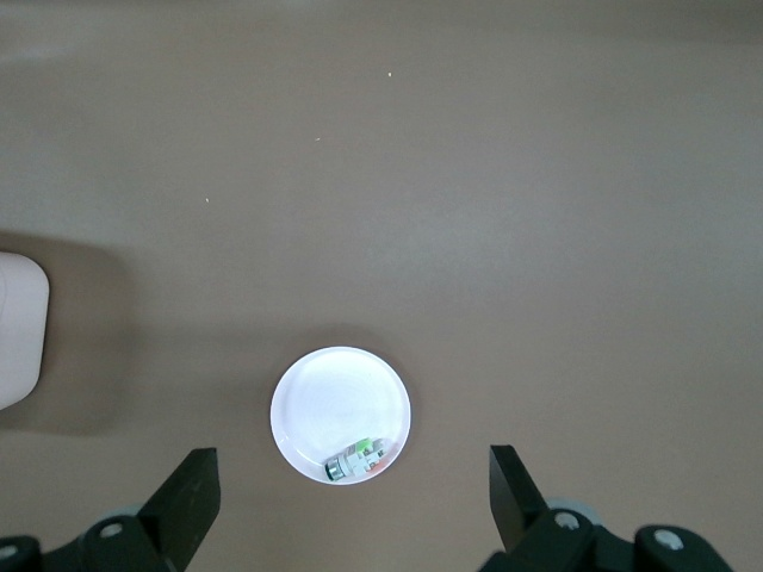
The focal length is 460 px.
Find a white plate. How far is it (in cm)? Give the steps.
Position in the image: (314, 393)
Opposite edges: (270, 415), (410, 415)
Span in the image = 410 − 270 = 140 px
Actual span ≈ 18.6 cm
Distance from the camera = focal length × actual span / span in the image = 460 × 18.6 / 140 = 61.1 cm
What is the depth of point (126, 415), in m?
0.62
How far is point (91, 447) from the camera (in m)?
0.62
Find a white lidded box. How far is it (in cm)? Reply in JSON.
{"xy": [18, 340], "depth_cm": 54.2}
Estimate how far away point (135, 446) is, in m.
0.62
